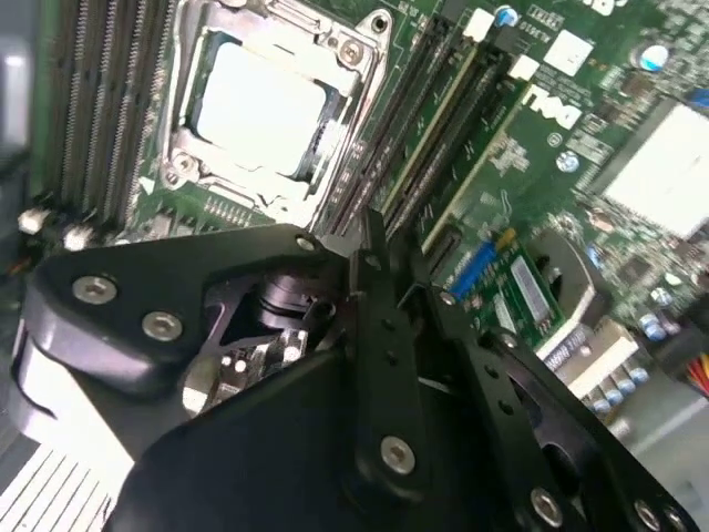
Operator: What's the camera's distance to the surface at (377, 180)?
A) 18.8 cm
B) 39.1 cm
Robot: A
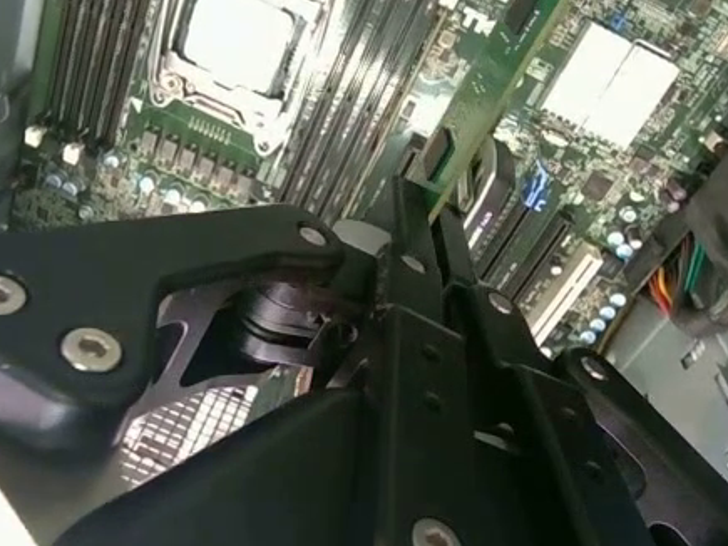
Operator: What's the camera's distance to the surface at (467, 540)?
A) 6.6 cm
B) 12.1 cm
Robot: A
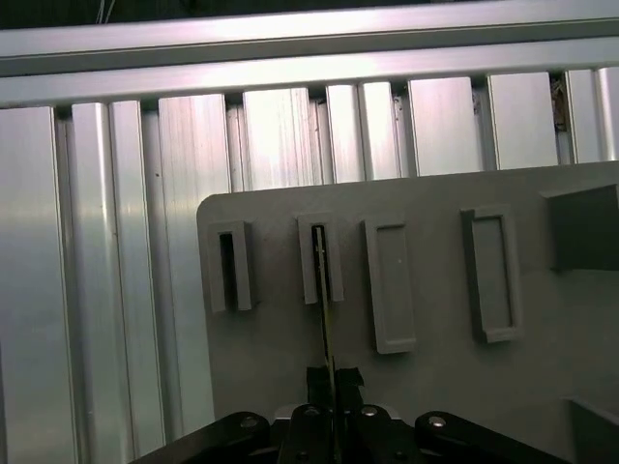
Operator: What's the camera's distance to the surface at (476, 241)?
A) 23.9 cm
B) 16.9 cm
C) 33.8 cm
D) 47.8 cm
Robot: B
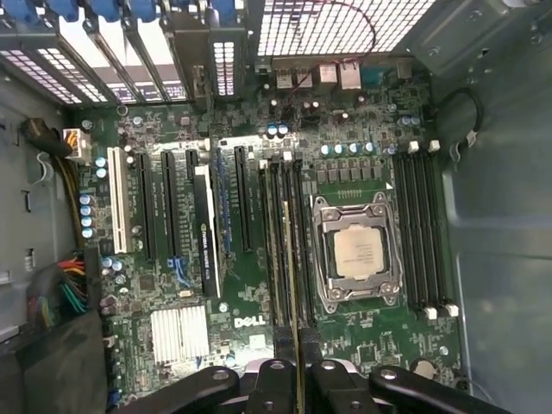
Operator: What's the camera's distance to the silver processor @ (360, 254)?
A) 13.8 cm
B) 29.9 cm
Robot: B
